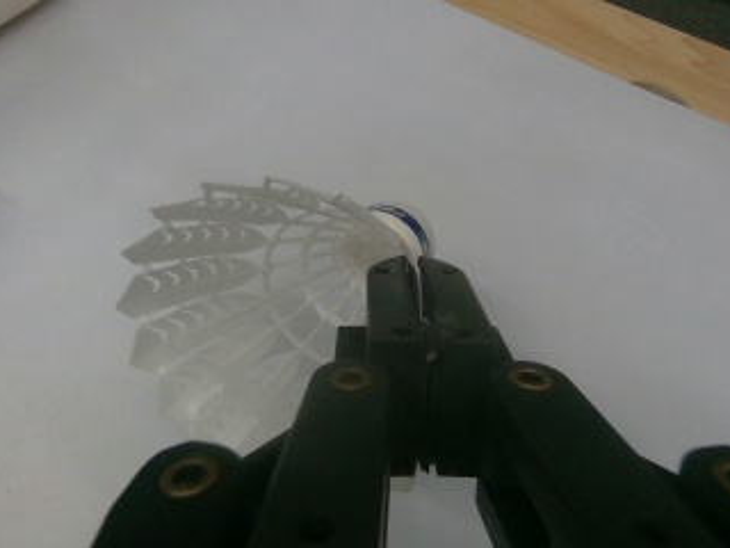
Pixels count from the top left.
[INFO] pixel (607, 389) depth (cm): 19
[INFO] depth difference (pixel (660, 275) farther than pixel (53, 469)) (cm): 5
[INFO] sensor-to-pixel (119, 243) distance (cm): 20
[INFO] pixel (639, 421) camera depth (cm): 18
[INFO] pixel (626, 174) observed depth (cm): 24
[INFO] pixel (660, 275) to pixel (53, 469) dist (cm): 24
